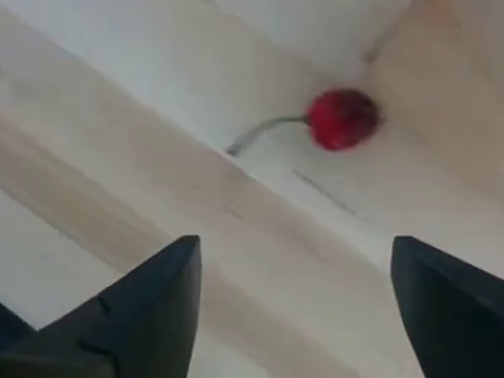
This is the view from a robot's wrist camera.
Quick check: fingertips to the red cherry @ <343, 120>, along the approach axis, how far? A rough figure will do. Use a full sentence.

The along-axis distance from the fingertips to the red cherry @ <343, 120> works out to 4 cm.

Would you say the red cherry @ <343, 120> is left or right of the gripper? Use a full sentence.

To bring the tool in line with the red cherry @ <343, 120>, nudge it right.

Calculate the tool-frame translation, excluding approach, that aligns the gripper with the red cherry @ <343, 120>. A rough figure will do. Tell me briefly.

Move 1 cm to the right and 2 cm up.

